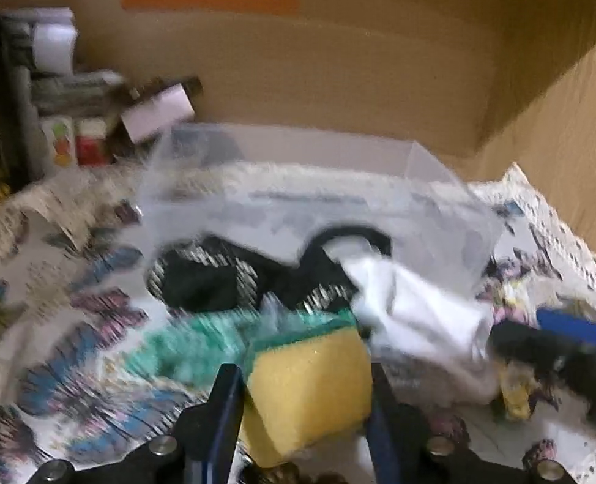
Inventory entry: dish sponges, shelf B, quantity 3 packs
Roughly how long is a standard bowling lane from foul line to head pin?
About 18 metres (60 feet)
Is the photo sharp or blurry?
Somewhat blurry
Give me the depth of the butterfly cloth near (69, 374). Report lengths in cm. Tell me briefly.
About 17.1 centimeters.
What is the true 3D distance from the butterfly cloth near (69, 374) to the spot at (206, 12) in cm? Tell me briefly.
Roughly 39.2 centimeters.
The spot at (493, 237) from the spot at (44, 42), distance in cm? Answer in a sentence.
I get 40.5 centimeters.
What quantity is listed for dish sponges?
The listed quantity is 3 packs.
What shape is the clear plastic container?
Rectangular, open-topped box
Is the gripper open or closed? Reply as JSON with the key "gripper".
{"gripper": "open"}
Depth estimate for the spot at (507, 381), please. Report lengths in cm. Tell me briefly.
Around 15.7 centimeters.
